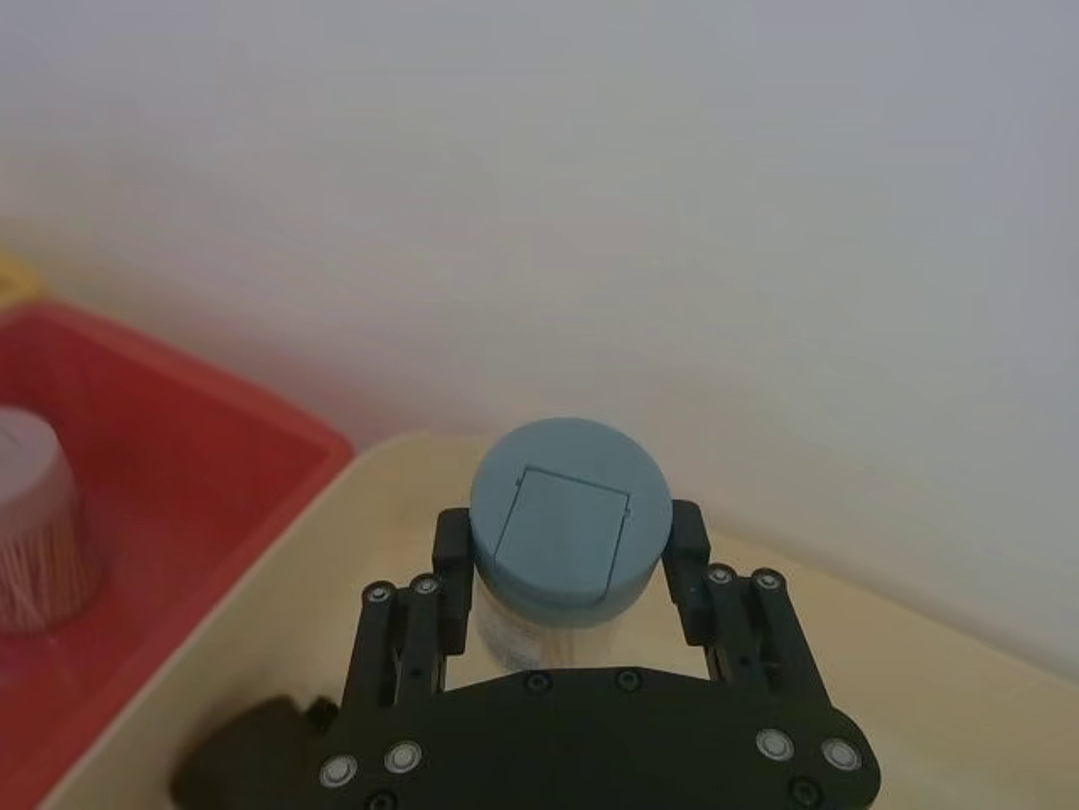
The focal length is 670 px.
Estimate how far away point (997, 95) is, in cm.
16.6
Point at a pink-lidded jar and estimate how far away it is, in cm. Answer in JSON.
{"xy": [51, 574], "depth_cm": 24.5}
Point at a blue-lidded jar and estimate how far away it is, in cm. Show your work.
Pixel: (570, 498)
Opposite edges: (566, 420), (578, 649)
Size in the image = √((578 − 566)² + (649 − 420)²) = 229 px
Actual size ≈ 5.7 cm
Distance = focal length × actual size ÷ size in the image = 670 × 5.7 ÷ 229 = 16.7 cm
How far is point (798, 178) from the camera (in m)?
0.195
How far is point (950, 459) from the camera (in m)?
0.230
